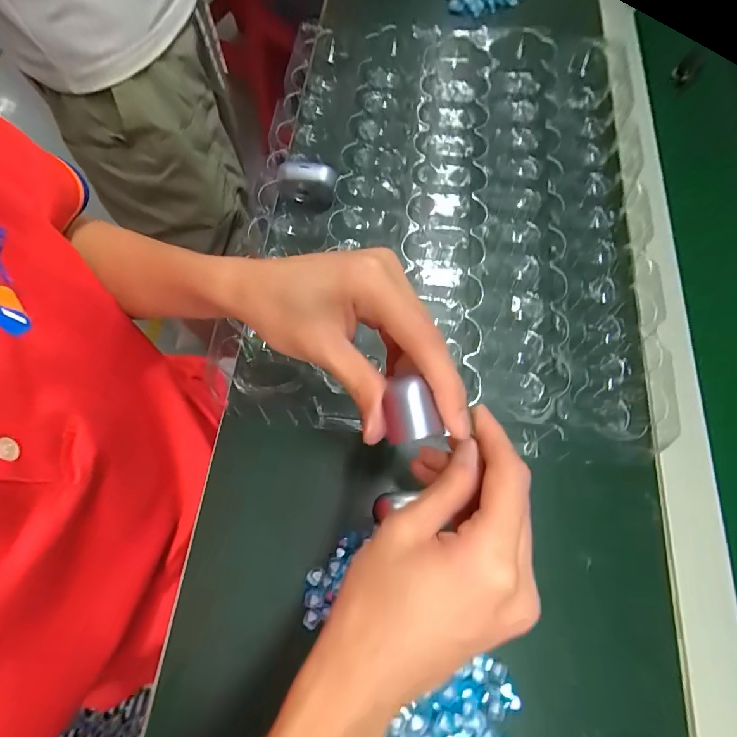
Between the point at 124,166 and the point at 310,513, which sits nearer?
the point at 310,513

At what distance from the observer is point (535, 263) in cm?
36.8

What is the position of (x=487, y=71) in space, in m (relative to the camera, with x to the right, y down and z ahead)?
(0.123, -0.309, 0.407)

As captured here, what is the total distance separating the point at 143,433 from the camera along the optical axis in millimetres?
303

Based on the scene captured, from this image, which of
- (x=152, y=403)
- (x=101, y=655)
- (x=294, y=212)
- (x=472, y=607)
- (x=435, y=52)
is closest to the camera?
(x=472, y=607)

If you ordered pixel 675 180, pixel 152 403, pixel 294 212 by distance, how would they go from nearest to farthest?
pixel 152 403, pixel 294 212, pixel 675 180

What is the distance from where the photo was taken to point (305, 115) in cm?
45.0

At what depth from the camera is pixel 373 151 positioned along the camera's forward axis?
0.420 meters

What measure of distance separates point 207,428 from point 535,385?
0.313 m

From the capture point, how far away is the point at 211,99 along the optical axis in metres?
0.523

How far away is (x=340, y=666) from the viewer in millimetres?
158

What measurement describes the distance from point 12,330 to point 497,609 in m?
0.262

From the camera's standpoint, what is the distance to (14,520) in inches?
7.26

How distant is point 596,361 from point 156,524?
393 millimetres

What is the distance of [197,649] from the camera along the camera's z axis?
31.5 cm

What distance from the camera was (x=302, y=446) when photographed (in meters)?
0.335

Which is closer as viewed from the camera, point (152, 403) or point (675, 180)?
point (152, 403)

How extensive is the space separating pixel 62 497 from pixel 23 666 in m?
0.078

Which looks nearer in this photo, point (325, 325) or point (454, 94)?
point (325, 325)

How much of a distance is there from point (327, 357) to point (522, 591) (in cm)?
12.8

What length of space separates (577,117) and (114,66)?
1.606 ft

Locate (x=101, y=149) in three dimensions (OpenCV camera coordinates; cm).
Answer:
(-32.2, -26.5, 47.3)

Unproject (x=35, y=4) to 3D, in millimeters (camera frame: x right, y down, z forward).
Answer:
(-302, -330, 356)
